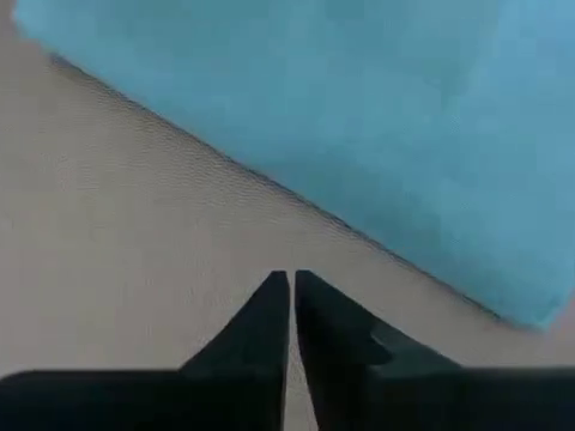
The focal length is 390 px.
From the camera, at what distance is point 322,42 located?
0.147 meters

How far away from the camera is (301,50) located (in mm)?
146

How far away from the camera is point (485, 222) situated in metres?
0.138

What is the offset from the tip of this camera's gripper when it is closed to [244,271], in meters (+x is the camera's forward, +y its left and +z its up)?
(0.046, 0.018, -0.003)

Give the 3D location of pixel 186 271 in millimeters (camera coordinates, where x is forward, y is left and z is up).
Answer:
(157, 42, -23)

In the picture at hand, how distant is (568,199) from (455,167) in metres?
0.040

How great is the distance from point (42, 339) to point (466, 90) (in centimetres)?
19.1

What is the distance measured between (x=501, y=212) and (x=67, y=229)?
0.562 feet

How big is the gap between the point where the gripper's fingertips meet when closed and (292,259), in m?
0.045

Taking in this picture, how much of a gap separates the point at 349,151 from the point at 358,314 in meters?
0.076

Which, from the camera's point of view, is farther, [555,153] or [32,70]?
[32,70]

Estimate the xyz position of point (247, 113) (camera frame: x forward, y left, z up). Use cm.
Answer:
(14.4, 1.5, 3.8)

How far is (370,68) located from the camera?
14.4 centimetres

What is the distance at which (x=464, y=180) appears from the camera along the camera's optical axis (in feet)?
0.456

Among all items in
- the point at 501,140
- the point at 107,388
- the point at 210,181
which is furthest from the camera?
the point at 210,181

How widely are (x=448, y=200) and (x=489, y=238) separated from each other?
19 mm

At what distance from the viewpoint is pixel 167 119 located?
0.160 metres

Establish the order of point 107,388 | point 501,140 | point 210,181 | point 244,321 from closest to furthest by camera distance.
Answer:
point 107,388, point 244,321, point 501,140, point 210,181

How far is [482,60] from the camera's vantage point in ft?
0.472

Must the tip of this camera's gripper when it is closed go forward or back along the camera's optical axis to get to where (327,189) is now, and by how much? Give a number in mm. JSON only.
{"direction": "forward", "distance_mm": 37}

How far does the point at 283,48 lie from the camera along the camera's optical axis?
146mm

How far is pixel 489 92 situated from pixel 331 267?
0.084 metres

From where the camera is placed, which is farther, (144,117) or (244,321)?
(144,117)

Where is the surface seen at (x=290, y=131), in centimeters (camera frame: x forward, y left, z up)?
(14.2, -0.1, 3.1)

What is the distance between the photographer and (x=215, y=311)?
15.2 cm

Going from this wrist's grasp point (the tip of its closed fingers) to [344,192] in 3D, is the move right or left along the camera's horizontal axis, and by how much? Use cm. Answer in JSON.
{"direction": "right", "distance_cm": 2.0}

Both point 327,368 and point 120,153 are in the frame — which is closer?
point 327,368
